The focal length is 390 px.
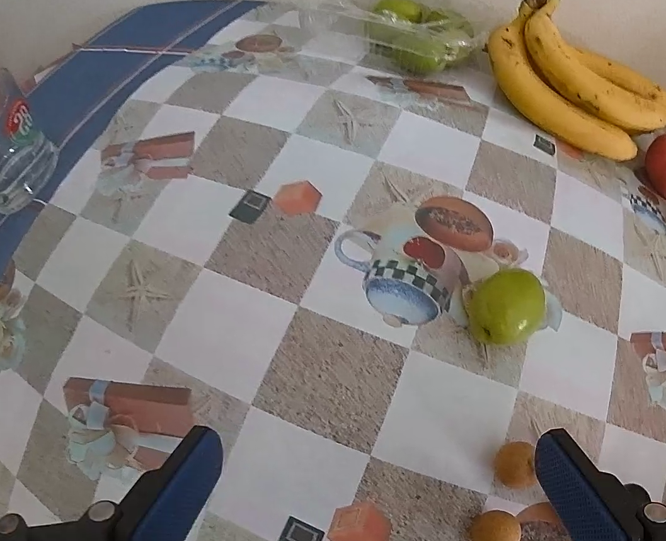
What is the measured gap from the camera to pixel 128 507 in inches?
2.52

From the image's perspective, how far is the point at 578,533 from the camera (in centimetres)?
6.3

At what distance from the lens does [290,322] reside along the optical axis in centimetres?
21.2

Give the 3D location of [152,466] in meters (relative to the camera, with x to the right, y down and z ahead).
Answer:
(-0.100, 0.100, 0.171)

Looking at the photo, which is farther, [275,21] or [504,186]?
[275,21]

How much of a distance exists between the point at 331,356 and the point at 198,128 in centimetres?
21.3

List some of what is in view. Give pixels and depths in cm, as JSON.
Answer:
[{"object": "loose green apple", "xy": [506, 305], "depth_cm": 18.0}]

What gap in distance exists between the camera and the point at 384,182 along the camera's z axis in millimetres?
259

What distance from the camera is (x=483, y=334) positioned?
0.188 m

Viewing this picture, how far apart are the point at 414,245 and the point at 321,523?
167 millimetres

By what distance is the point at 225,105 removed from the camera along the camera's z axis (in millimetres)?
298

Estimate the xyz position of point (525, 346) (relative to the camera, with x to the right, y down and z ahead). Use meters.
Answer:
(0.111, 0.043, 0.202)

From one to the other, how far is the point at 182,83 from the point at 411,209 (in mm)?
248

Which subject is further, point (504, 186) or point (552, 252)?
point (504, 186)

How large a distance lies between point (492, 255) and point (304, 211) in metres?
0.124

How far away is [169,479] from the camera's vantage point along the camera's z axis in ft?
0.248

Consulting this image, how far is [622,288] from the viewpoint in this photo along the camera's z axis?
0.715ft

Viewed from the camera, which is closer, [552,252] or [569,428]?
[569,428]
